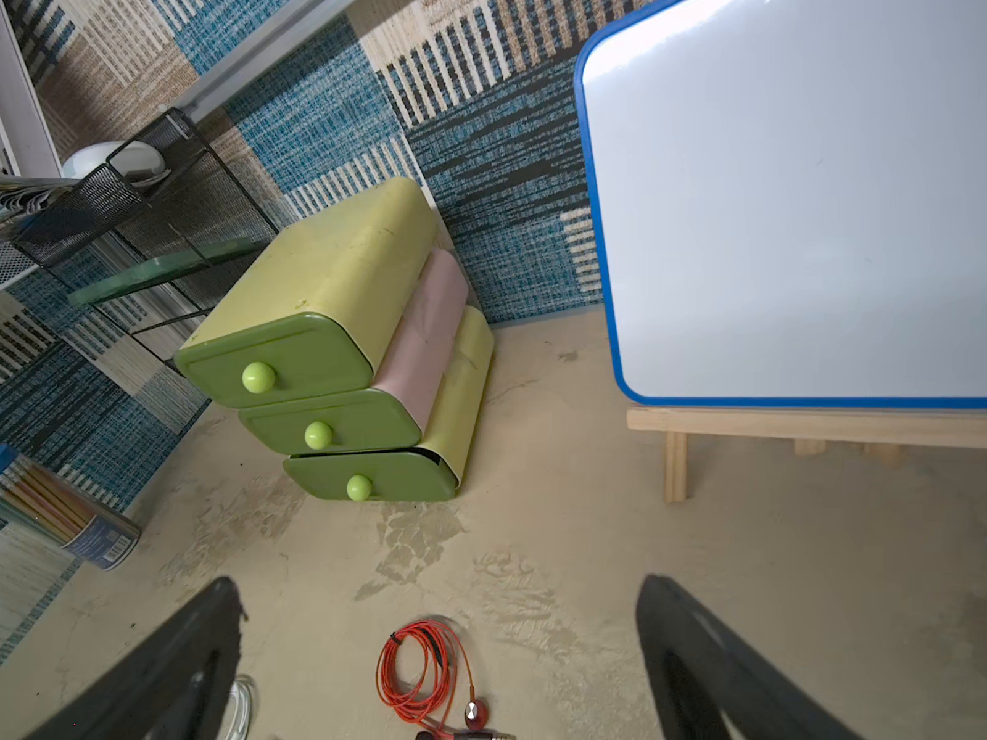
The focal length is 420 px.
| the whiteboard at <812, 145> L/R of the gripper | right |
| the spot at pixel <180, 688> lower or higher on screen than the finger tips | lower |
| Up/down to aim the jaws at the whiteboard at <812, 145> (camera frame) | up |
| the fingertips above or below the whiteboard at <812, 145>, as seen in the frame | below |
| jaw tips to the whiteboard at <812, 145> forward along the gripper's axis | 15.9 cm |
